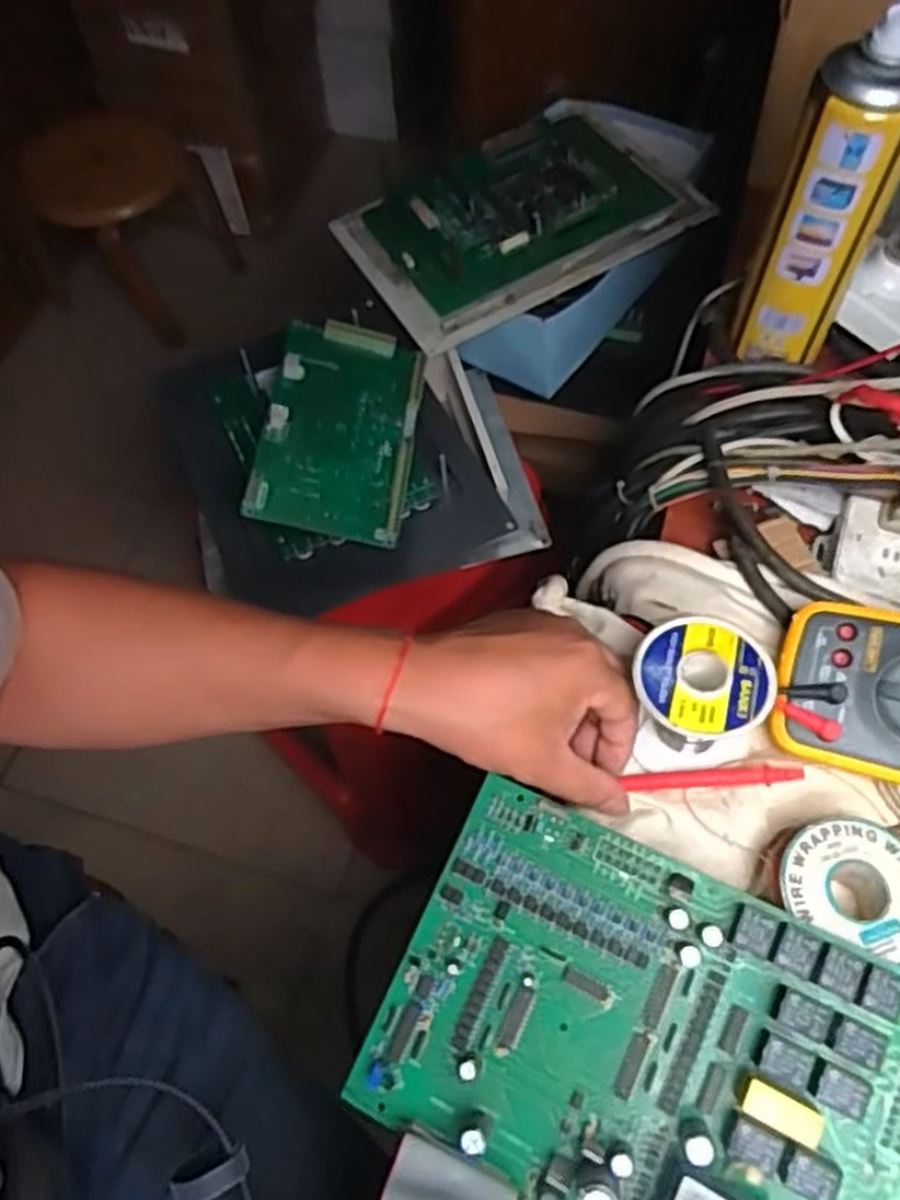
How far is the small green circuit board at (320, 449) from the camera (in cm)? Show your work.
Endpoints: (367, 329), (316, 533)
Real size ≈ 17.1 cm
Size in pixels = √((367 - 316)² + (533 - 329)²) = 210 px
Focal length ≈ 860 px
Distance from the camera = focal length · real size / size in pixels = 860 · 17.1 / 210 = 70.0 cm
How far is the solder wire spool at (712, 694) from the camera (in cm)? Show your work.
Endpoints: (703, 616), (703, 767)
Real size ≈ 7.7 cm
Size in pixels = 767 - 616 = 151 px
Distance from the camera = focal length · real size / size in pixels = 860 · 7.7 / 151 = 43.9 cm
